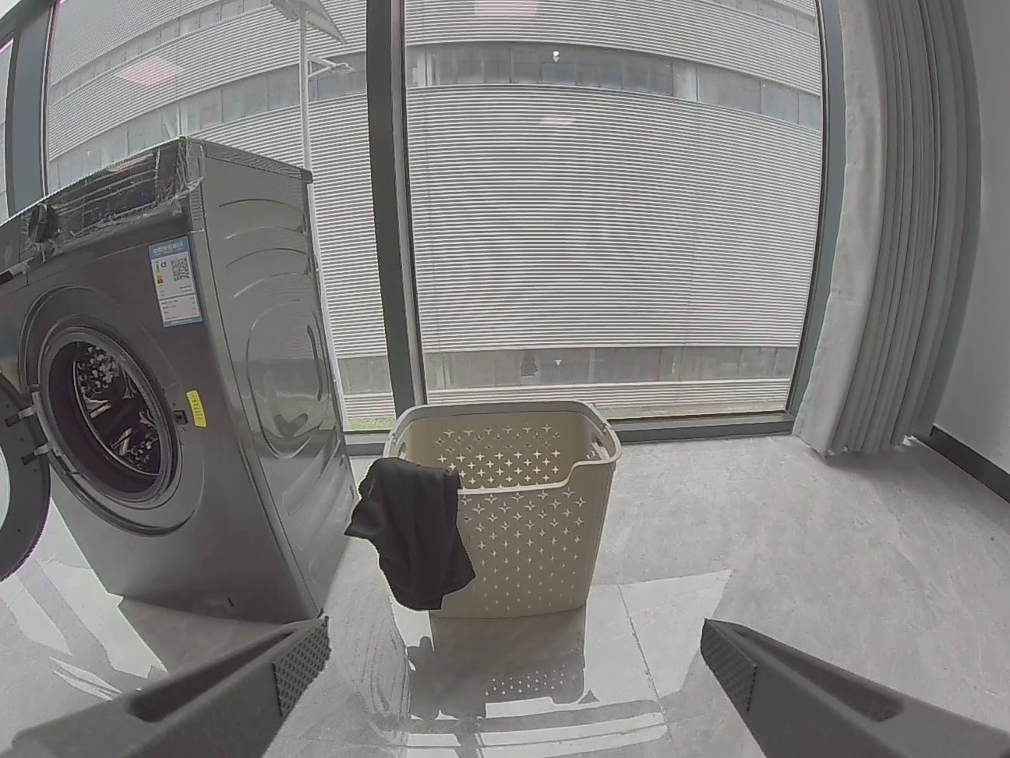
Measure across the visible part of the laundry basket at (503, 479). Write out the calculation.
Physical span ≈ 41.7 cm
Edge pixels: (500, 403), (509, 616)
Apparent span = √((509 - 500)² + (616 - 403)²) = 213 px
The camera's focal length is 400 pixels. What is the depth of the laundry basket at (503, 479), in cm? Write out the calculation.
Depth = focal length × physical span / apparent span = 400 × 41.7 / 213 = 78.3 cm
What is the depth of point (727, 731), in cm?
49.6
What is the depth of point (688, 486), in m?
1.144
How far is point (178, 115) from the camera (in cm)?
87.7
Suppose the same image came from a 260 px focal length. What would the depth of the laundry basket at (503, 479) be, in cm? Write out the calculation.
Depth = focal length × physical span / apparent span = 260 × 41.7 / 213 = 50.9 cm
